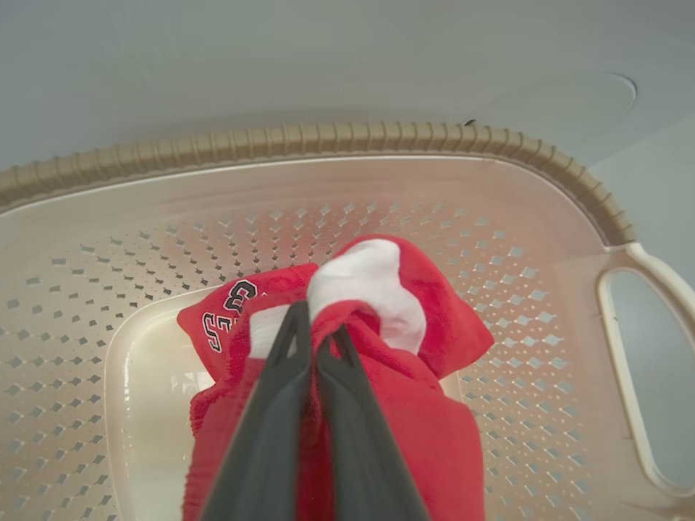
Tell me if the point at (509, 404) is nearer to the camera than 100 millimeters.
no

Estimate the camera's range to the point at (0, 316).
Somewhere near 13.3 centimeters.

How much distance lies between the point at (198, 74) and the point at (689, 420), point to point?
Around 45.1 centimeters.

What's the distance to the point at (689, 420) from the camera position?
I'd estimate 31.3 centimeters.

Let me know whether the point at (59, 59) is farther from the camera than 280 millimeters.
no

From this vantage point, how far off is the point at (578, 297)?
I'd say 15.4 centimeters.

